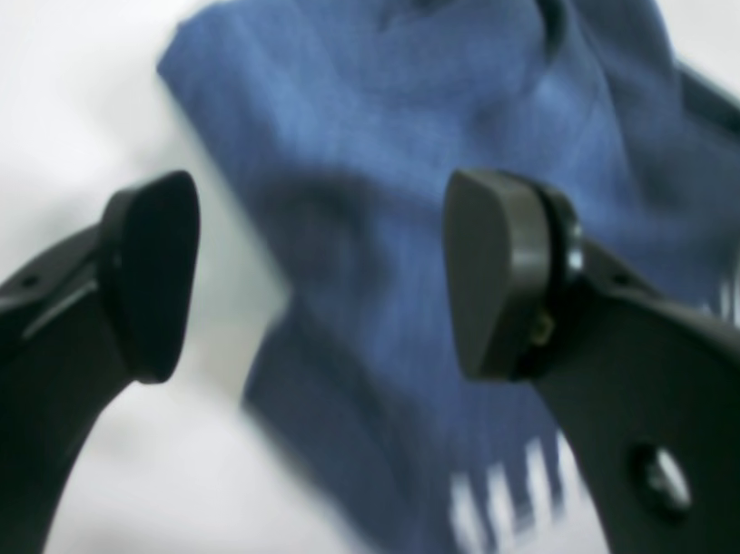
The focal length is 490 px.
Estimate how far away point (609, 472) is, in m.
0.074
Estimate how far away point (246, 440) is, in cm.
19.5
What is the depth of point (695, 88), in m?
0.209
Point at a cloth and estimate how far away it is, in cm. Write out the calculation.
Pixel: (456, 49)
Endpoints: (253, 364), (661, 19)
Size in the image = sqrt((661 - 253)^2 + (364 - 19)^2) = 534 px
Real size: about 22.9 cm
Distance = focal length * real size / size in the image = 490 * 22.9 / 534 = 21.0 cm
